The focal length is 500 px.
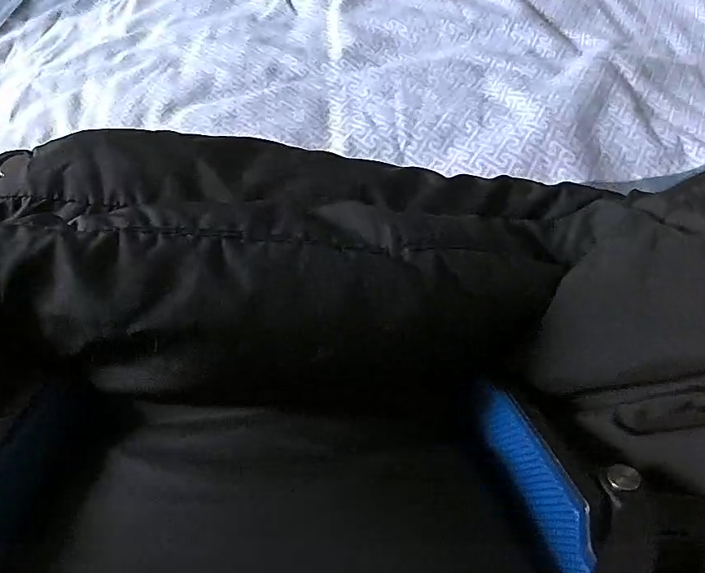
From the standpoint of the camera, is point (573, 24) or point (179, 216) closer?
point (179, 216)

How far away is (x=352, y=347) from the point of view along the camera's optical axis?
10.3cm

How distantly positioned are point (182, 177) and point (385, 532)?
0.287ft

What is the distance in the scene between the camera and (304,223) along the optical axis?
4.18 inches

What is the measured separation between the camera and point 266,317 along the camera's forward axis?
0.324 feet

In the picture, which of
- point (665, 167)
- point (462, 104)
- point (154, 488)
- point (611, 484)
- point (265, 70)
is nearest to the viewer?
point (611, 484)

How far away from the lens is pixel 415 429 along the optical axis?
11.7 centimetres

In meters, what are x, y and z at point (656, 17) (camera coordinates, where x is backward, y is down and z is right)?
(-0.266, -0.174, 0.221)

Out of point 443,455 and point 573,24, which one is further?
point 573,24

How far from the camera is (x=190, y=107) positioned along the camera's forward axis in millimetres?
268

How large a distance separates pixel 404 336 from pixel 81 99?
30.5 centimetres

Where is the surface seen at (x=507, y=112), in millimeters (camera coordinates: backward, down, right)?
(-230, -83, 79)

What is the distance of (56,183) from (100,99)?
0.23m

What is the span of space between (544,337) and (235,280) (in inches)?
2.86

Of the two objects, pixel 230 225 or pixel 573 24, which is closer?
pixel 230 225

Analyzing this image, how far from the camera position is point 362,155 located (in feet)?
0.75

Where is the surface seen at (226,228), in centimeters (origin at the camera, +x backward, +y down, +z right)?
(-10.2, -1.2, -2.6)

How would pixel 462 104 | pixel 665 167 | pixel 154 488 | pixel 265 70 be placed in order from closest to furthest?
pixel 154 488 → pixel 665 167 → pixel 462 104 → pixel 265 70

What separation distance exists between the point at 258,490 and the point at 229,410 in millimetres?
21

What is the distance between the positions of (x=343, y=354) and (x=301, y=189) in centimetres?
3.8

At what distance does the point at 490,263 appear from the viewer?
0.371 ft

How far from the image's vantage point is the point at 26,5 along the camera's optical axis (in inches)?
17.15

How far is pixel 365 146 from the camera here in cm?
23.1
